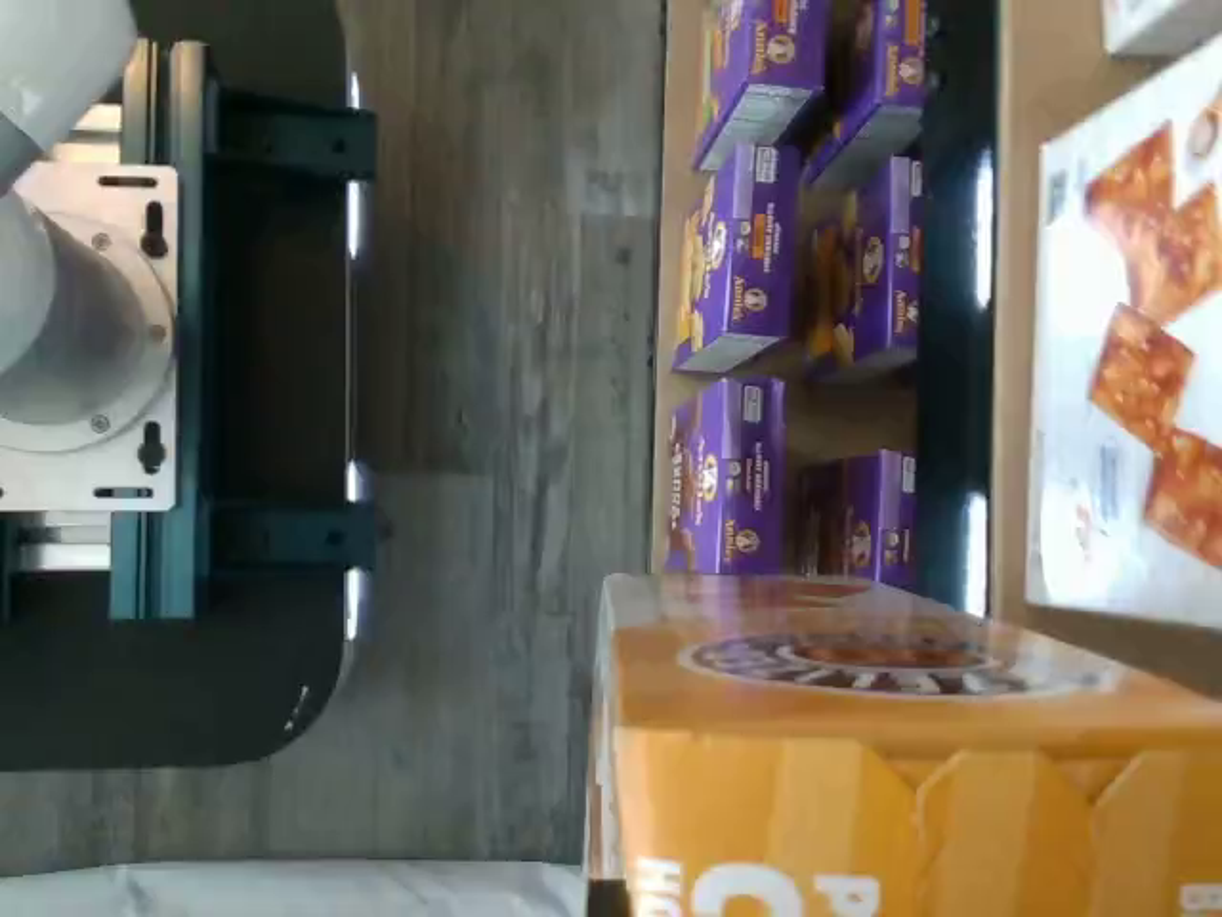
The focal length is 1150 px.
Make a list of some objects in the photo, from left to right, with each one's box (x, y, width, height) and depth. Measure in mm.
1. purple cracker box: [666, 378, 119, 197]; 819 mm
2. purple cracker box: [674, 145, 126, 228]; 826 mm
3. purple cracker box: [693, 0, 136, 170]; 839 mm
4. purple cracker box: [798, 449, 118, 139]; 871 mm
5. purple cracker box: [806, 0, 120, 193]; 863 mm
6. purple cracker box: [808, 157, 116, 223]; 888 mm
7. cardboard box: [1027, 40, 195, 587]; 303 mm

